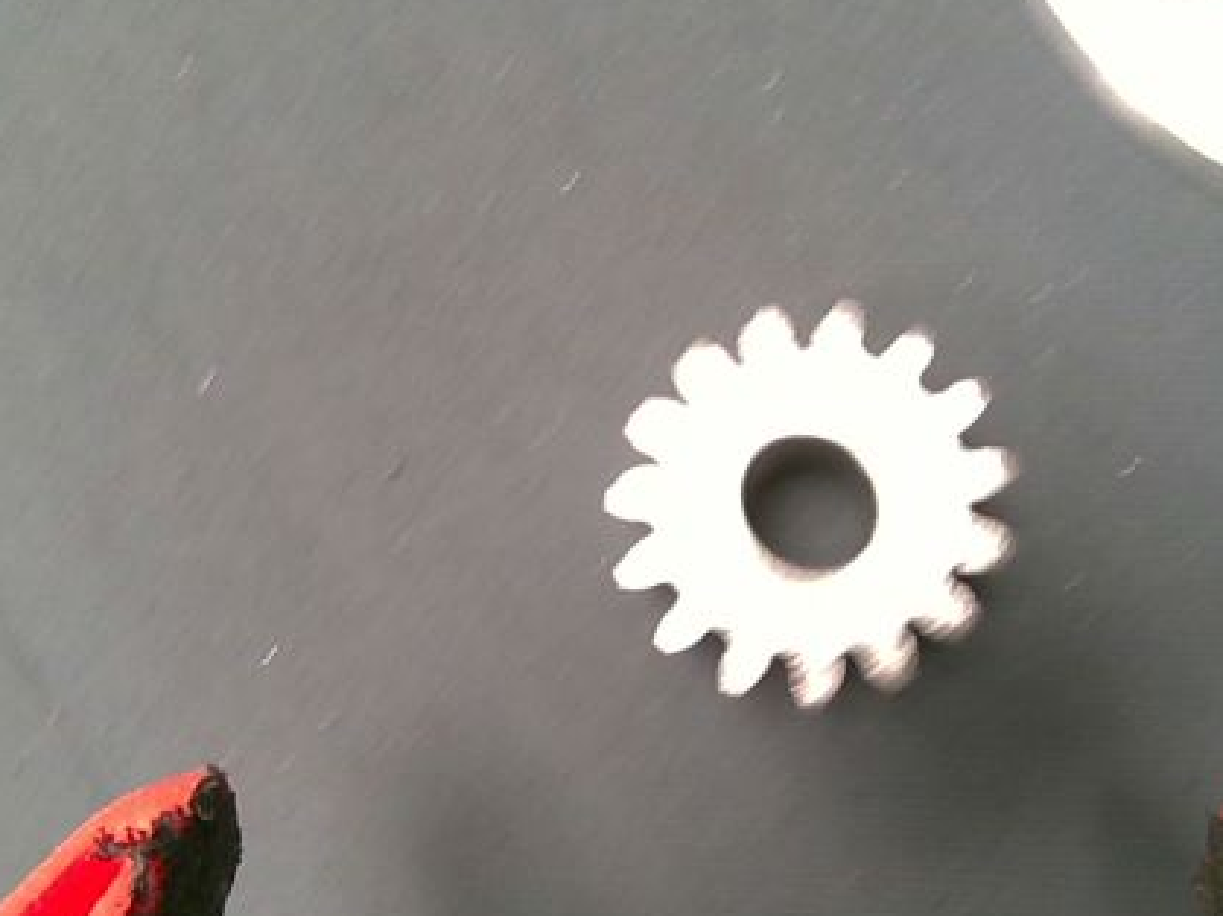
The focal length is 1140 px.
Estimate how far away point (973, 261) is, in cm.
14.0
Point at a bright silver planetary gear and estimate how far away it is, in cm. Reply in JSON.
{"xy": [821, 392], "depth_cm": 12.1}
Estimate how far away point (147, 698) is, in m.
0.152
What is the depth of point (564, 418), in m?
0.146
